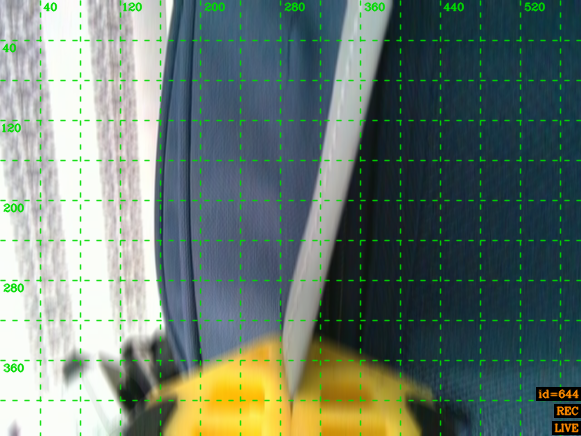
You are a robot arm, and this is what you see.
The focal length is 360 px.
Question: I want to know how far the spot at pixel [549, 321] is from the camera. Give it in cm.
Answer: The distance between the lens and the spot at pixel [549, 321] is 7.7 centimetres.

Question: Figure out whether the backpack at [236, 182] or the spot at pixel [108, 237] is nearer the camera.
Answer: Between the spot at pixel [108, 237] and the backpack at [236, 182], the lens is nearest to the backpack at [236, 182].

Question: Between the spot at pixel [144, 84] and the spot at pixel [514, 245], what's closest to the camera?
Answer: Of the spot at pixel [144, 84] and the spot at pixel [514, 245], nearest the camera position is the spot at pixel [514, 245].

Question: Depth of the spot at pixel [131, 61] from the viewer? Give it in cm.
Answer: The spot at pixel [131, 61] sits 62.7 centimetres from the camera.

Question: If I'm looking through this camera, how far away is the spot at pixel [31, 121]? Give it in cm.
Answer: The distance from the camera to the spot at pixel [31, 121] is 54.7 centimetres.

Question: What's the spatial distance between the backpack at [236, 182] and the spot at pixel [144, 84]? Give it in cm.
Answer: A string stretched from the backpack at [236, 182] to the spot at pixel [144, 84] would measure 64.3 centimetres.

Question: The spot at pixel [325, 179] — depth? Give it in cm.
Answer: In this image, the depth of the spot at pixel [325, 179] is roughly 6.1 centimetres.

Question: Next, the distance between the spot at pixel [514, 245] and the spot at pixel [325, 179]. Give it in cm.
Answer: As the crow flies, the spot at pixel [514, 245] to the spot at pixel [325, 179] is 4.7 centimetres.

